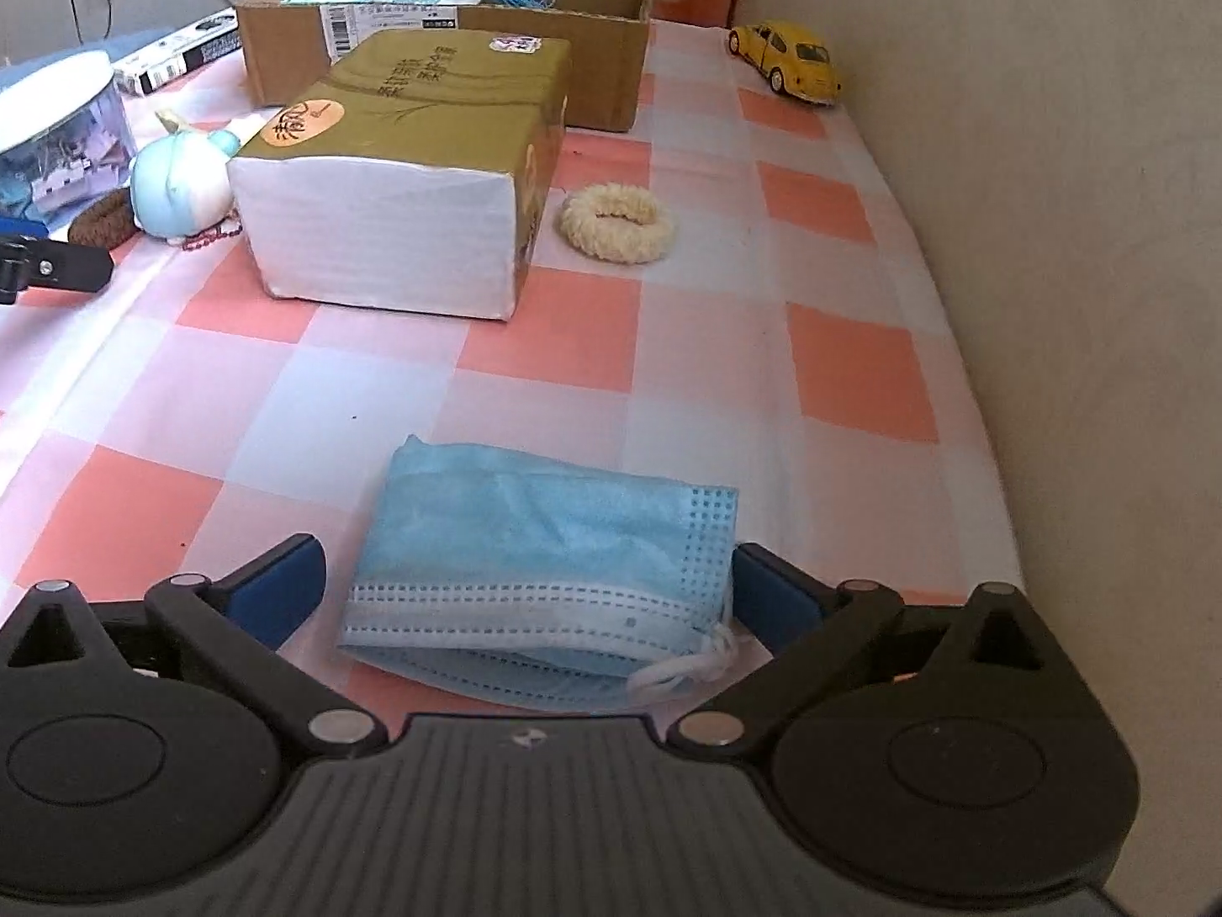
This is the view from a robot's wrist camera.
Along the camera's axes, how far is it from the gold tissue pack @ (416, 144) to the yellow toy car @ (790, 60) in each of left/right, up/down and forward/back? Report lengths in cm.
right 20.8 centimeters, up 15.1 centimeters, forward 17.3 centimeters
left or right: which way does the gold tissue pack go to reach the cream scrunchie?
right
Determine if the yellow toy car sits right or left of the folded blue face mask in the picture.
right
